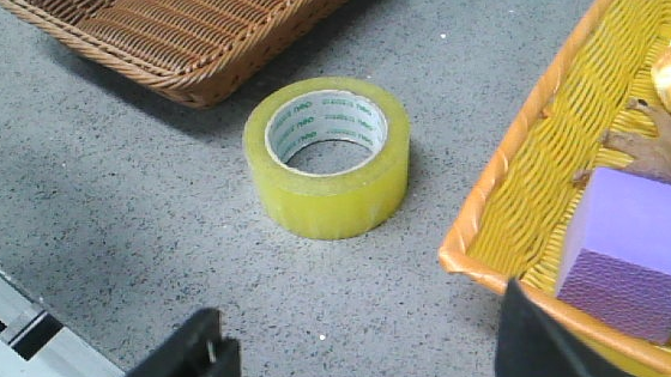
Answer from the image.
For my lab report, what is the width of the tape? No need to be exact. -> Approximately 10 centimeters
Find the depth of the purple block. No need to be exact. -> Approximately 29 centimeters
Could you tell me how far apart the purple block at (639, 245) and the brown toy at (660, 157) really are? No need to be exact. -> Approximately 11 centimeters
